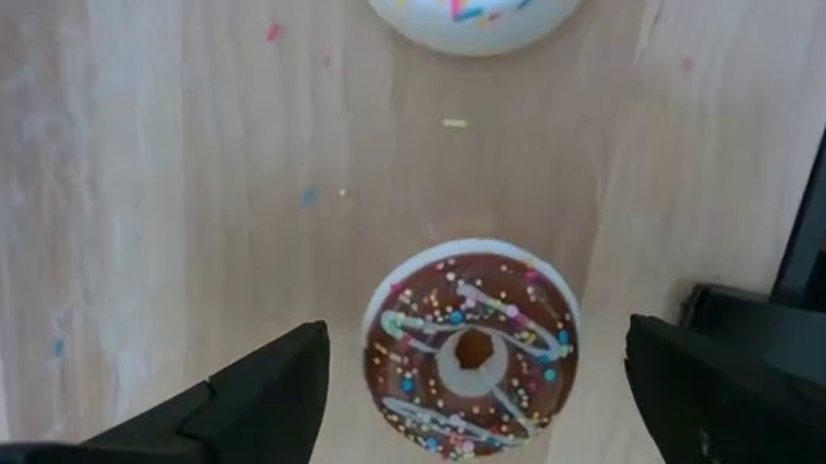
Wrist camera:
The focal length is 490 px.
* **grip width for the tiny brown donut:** 1.8in
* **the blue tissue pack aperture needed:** No blue tissue pack in this image
